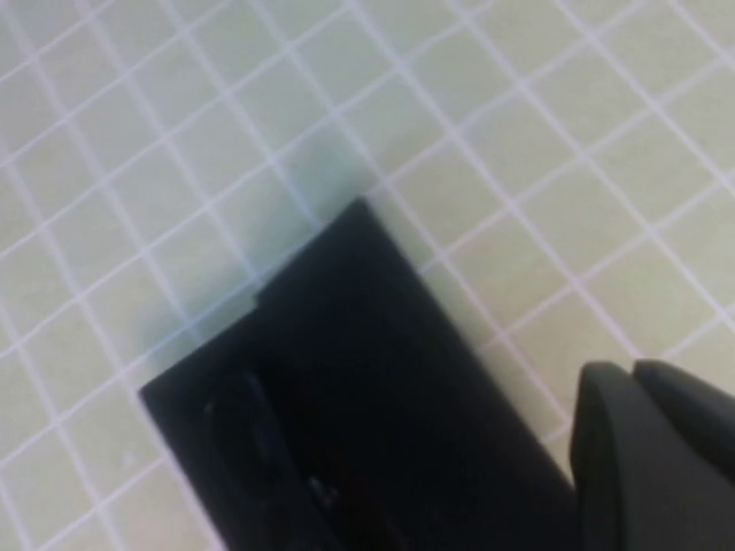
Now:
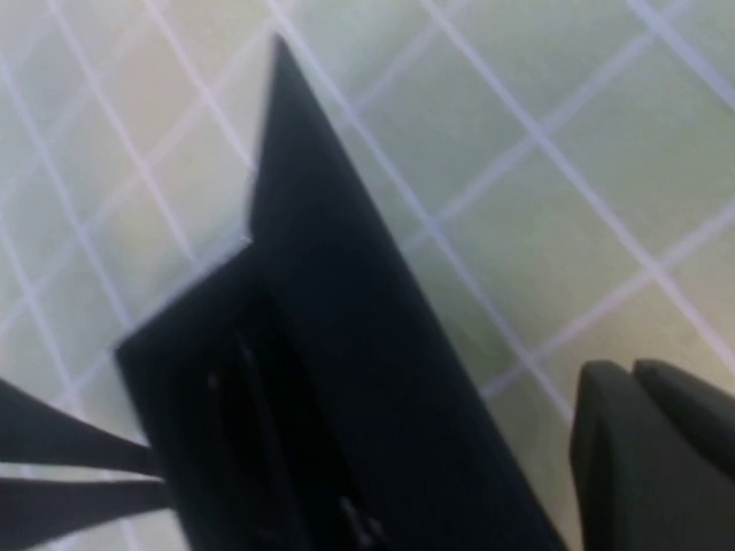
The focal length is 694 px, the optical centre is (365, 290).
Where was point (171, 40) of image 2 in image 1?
[167, 157]
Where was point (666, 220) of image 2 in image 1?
[513, 306]
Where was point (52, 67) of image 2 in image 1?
[46, 161]
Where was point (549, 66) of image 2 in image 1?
[446, 212]
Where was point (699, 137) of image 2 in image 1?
[529, 261]
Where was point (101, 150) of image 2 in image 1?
[97, 232]
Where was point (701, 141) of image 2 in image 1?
[530, 264]
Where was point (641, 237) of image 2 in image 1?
[499, 314]
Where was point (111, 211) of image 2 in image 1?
[107, 279]
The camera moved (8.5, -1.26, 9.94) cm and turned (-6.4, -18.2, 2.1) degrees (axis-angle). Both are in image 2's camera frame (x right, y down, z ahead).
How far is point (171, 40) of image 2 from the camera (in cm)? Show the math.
In image 1: (167, 157)
Lens distortion: small
Corrected for the turn = (167, 157) rotated by (6.4, 18.2, -2.1) degrees = (384, 84)
Shift in x = 384 - 171 = 213 px
Pixels from centre = 384 - 365 = 19 px
Depth = (focal length * move right - pixels from centre * move ahead) / shift = (694 * 8.5 - 19 * 9.94) / 213 = (5899 - 188.86) / 213 = 5710.14 / 213 = 26.8 cm
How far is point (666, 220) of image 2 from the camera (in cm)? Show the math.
In image 1: (513, 306)
Lens distortion: small
Corrected for the turn = (513, 306) rotated by (6.4, 18.2, -2.1) degrees = (770, 214)
Shift in x = 770 - 666 = 104 px
Pixels from centre = 770 - 365 = 405 px
Depth = (focal length * move right - pixels from centre * move ahead) / shift = (694 * 8.5 - 405 * 9.94) / 104 = (5899 - 4025.7) / 104 = 1873.3 / 104 = 18.0 cm
